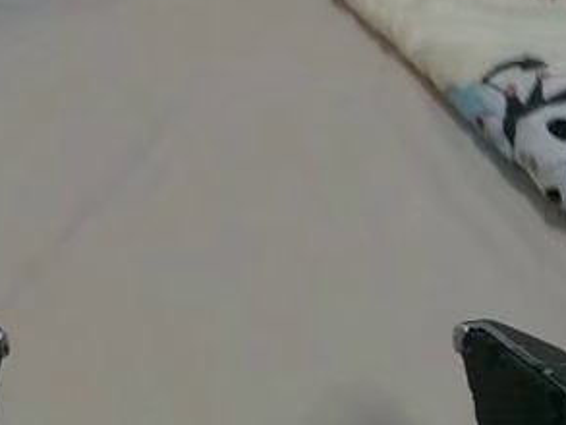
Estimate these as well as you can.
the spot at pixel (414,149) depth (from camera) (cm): 67
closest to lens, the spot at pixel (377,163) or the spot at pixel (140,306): spot at pixel (140,306)
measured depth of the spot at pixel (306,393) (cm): 49
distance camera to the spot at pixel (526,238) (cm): 60
